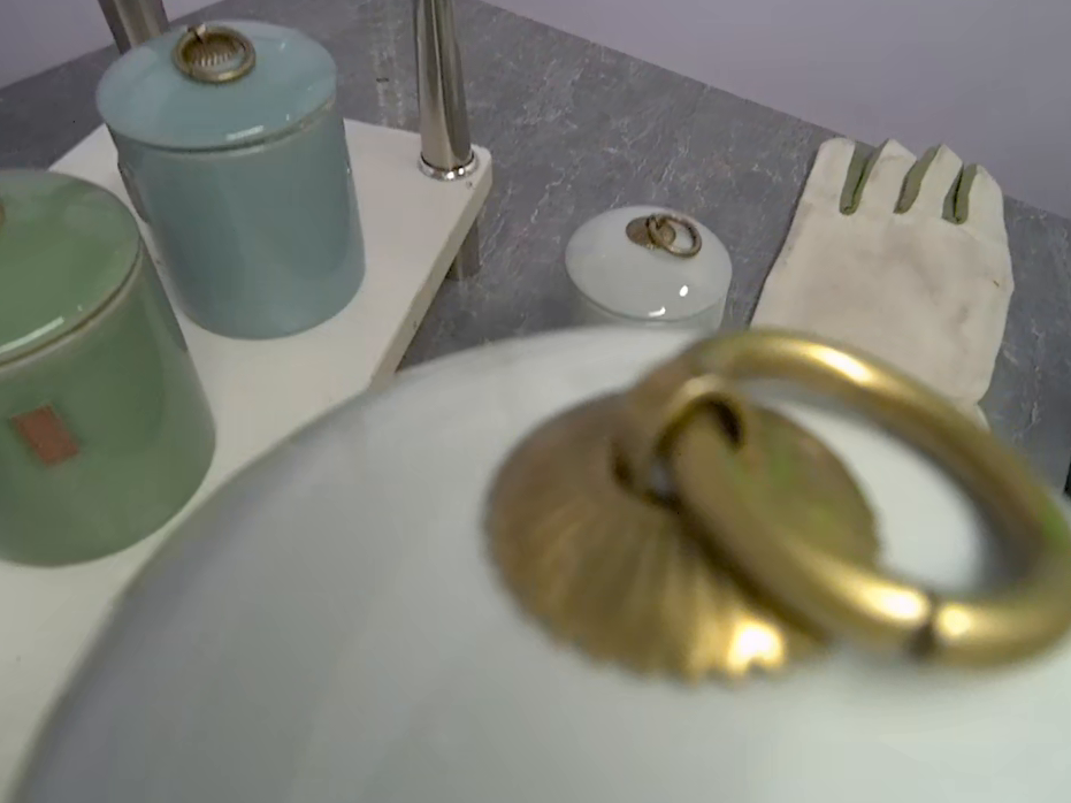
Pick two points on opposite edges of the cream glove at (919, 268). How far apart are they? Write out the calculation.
Actual span ≈ 13.4 cm
Edge pixels: (794, 218), (1008, 304)
Span in the image = √((1008 - 794)² + (304 - 218)²) = 231 px
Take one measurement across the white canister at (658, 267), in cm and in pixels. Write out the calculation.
Actual span ≈ 7.4 cm
Edge pixels: (564, 262), (731, 272)
Span in the image = √((731 - 564)² + (272 - 262)²) = 167 px
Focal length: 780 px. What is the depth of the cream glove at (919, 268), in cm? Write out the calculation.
Depth = focal length · actual span / span in the image = 780 · 13.4 / 231 = 45.2 cm
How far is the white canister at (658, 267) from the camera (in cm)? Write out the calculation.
Depth = focal length · actual span / span in the image = 780 · 7.4 / 167 = 34.6 cm
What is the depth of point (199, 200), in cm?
26.2
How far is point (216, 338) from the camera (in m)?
0.312
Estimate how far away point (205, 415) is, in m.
0.269
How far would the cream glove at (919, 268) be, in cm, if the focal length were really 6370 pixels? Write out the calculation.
Depth = focal length · actual span / span in the image = 6370 · 13.4 / 231 = 369.5 cm
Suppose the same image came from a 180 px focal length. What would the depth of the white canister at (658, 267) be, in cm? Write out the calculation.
Depth = focal length · actual span / span in the image = 180 · 7.4 / 167 = 8.0 cm
